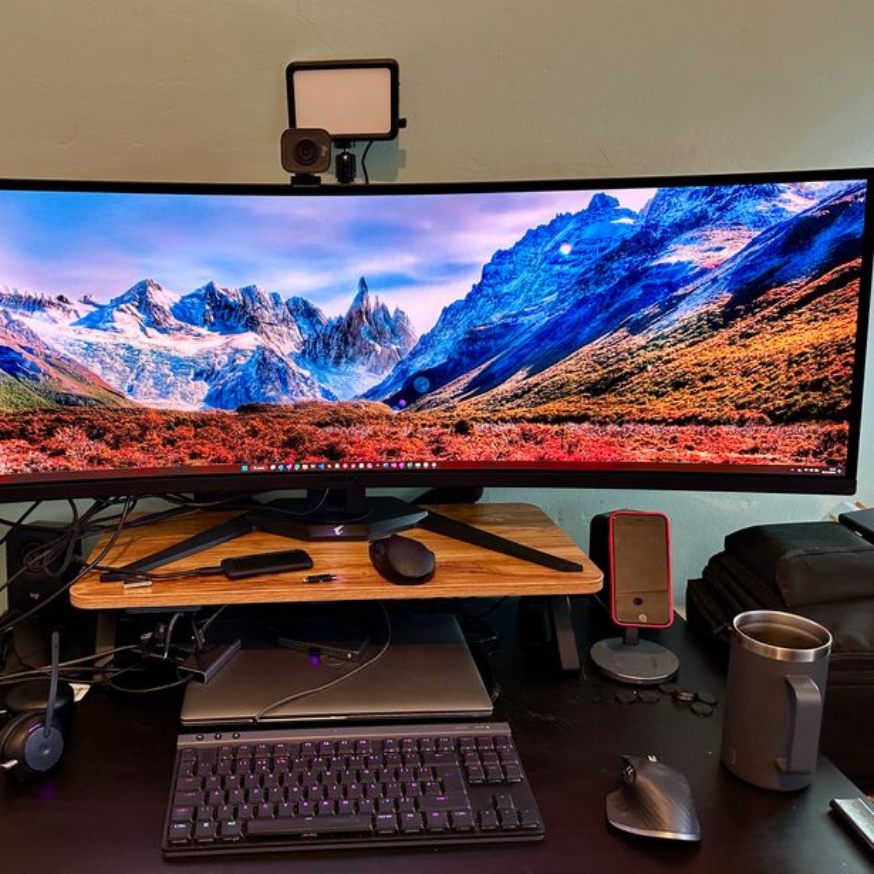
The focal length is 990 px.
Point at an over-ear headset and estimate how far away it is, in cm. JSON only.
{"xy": [12, 743], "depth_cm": 98.4}
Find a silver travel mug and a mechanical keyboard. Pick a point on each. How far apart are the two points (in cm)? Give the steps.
Silver travel mug: at (775, 698), depth ≈ 94.3 cm
Mechanical keyboard: at (347, 788), depth ≈ 94.8 cm
Difference in the image plane ≈ 41.5 cm
Depth difference = 94.8 - 94.3 = 0.5 cm
Distance = √(difference in the image plane² + depth difference²) = √(41.5² + 0.5²) = 41.5 cm
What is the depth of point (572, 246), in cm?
113.8
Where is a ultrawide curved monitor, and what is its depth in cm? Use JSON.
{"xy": [321, 331], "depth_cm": 116.6}
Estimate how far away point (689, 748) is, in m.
1.029
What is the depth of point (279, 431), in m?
1.186
